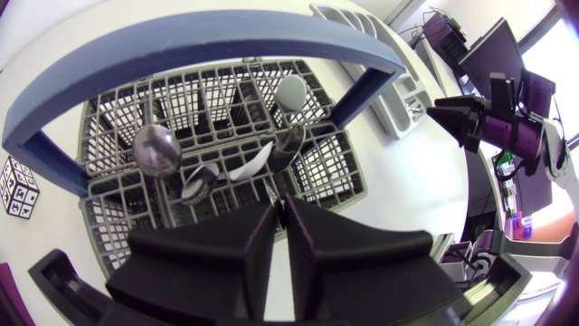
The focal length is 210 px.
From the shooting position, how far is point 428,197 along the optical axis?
368mm

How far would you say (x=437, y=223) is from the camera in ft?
1.163

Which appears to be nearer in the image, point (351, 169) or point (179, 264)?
point (179, 264)

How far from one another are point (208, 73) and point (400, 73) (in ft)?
0.483

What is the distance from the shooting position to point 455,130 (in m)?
0.207

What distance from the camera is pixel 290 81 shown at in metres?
0.151

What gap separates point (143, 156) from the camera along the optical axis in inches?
3.71

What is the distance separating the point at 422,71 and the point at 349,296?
0.853 meters

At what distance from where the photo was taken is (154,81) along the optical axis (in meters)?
0.135

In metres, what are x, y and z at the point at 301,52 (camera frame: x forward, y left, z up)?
(0.065, -0.007, 0.033)

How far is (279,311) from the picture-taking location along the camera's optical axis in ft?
0.662

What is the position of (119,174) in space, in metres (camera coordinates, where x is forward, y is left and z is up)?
(0.104, 0.107, -0.018)

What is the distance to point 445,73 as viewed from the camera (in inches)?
31.50

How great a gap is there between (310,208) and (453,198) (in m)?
0.596

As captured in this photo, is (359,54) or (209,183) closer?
(359,54)

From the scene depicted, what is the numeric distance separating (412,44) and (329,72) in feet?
3.798

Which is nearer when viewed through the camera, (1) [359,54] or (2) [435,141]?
(1) [359,54]

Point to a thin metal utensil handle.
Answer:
(273, 192)
